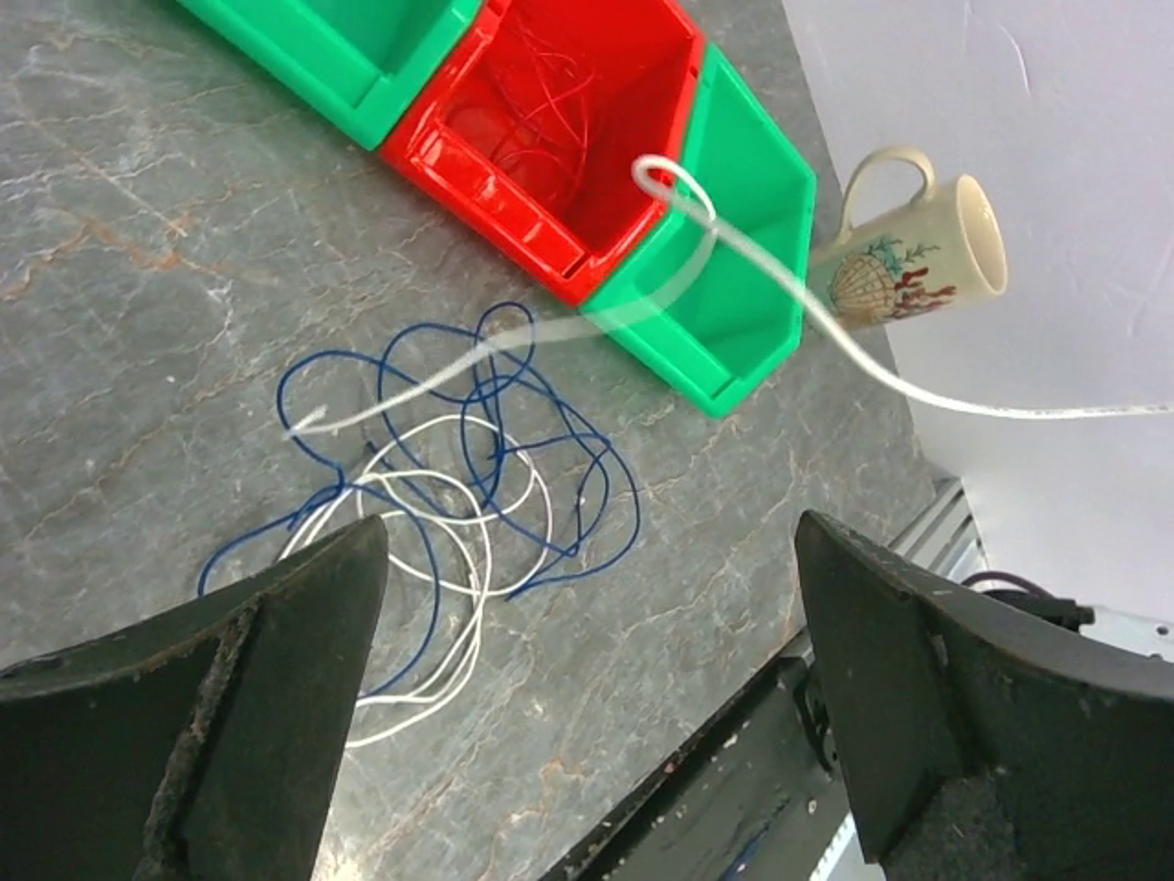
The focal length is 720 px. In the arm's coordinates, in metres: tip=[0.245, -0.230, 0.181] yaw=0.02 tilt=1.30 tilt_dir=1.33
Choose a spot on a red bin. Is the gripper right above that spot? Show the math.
Red bin: at (487, 175)
Where the gripper would land: (283, 599)
Offset right in the picture ≈ 0.048 m
Offset up in the picture ≈ 0.187 m
Picture right, in the arm's axes = (cos(yaw), sin(yaw)) = (cos(0.02), sin(0.02)) = (1.000, 0.020)
Picture up, in the arm's axes = (-sin(yaw), cos(yaw)) = (-0.020, 1.000)
Move = offset right × picture right + offset up × picture up = 0.048 × (1.000, 0.020) + 0.187 × (-0.020, 1.000) = (0.044, 0.188) m
New position = tip + move = (0.245, -0.230) + (0.044, 0.188) = (0.289, -0.042) m
Length of the move = √(0.044² + 0.188²) = 0.193 m
Lined up (within 0.02 m)? 0.193 ≥ 0.02, so no
